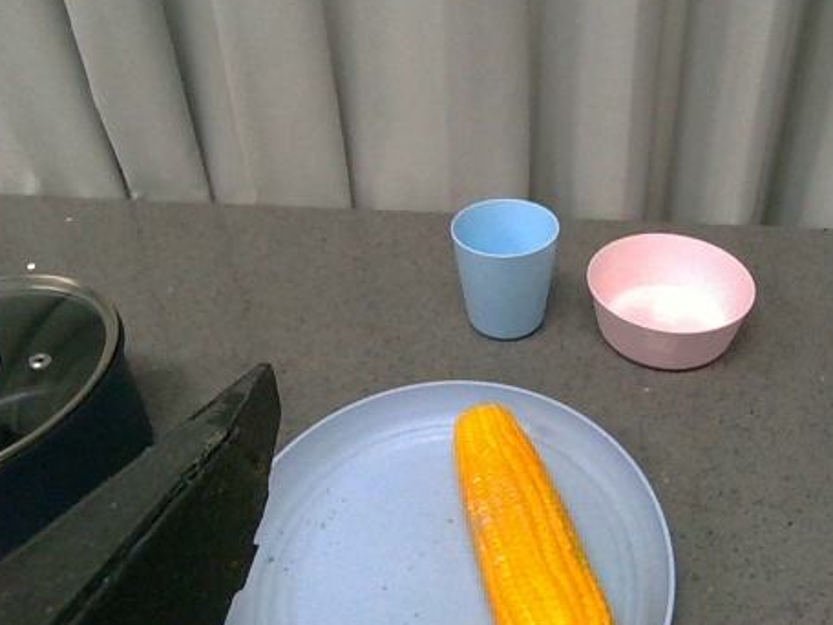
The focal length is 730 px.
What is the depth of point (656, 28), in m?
0.617
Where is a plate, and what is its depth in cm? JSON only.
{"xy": [366, 565], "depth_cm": 37.9}
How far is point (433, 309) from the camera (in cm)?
57.8
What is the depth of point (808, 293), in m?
0.590
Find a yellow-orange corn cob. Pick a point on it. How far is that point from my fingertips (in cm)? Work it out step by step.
Where the fingertips would meet: pixel (560, 382), depth ≈ 10.0 cm
Yellow-orange corn cob: pixel (548, 603), depth ≈ 31.1 cm
Ahead = object depth - fingertip depth = 31.1 - 10.0 = 21.1 cm
Right of the fingertips ≈ 1.2 cm
Down from the fingertips ≈ 14.3 cm
Straight-line distance = √(ahead² + right² + down²) = √(21.1² + 1.2² + 14.3²) = 25.5 cm
